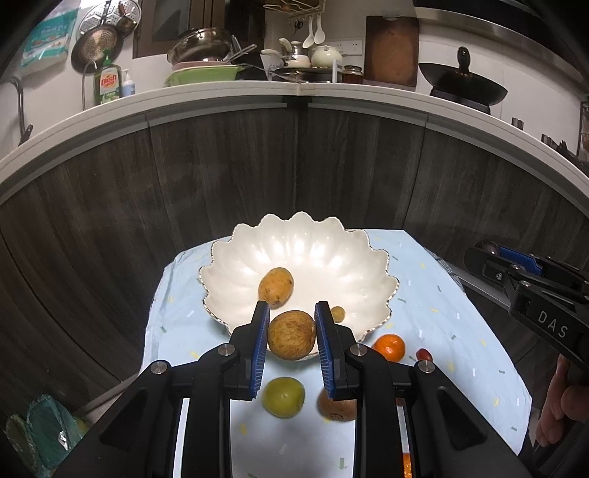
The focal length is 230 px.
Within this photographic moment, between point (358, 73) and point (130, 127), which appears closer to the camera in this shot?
point (130, 127)

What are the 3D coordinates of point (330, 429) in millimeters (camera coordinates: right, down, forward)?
(44, 201, 194)

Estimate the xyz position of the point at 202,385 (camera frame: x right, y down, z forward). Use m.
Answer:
(-0.026, 0.040, 0.054)

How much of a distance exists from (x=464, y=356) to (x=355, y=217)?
482 millimetres

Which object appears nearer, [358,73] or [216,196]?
[216,196]

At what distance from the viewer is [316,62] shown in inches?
31.57

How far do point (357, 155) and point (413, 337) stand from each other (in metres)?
0.458

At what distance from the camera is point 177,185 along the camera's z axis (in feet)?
1.449

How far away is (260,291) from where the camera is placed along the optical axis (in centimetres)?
32.1

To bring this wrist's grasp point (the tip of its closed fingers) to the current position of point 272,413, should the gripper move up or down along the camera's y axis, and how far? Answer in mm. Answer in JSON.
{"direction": "down", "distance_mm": 138}

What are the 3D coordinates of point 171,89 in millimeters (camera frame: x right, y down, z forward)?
(-231, -310, 305)

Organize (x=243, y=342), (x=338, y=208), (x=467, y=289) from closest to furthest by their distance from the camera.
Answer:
(x=243, y=342), (x=467, y=289), (x=338, y=208)

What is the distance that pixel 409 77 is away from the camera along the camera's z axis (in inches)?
26.07

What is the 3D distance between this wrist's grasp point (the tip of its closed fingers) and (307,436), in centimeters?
18.0

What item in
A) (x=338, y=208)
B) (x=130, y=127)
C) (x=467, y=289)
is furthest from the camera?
(x=338, y=208)

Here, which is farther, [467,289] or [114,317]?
[467,289]

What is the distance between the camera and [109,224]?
13.80 inches

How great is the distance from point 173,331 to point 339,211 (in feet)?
1.815

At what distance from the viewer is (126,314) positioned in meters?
0.453

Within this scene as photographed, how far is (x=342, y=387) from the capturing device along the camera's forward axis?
0.061m

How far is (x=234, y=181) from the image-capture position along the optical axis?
0.556m

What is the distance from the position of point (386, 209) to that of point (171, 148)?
54.0 centimetres

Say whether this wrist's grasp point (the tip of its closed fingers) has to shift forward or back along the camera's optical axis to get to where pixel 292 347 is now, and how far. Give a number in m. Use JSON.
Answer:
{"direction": "back", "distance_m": 0.033}

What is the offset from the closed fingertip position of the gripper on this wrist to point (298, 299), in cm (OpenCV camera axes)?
(1.0, 4.0, 21.6)

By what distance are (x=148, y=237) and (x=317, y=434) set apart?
48.9cm

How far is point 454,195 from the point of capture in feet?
1.342

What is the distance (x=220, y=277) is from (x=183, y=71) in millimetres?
700
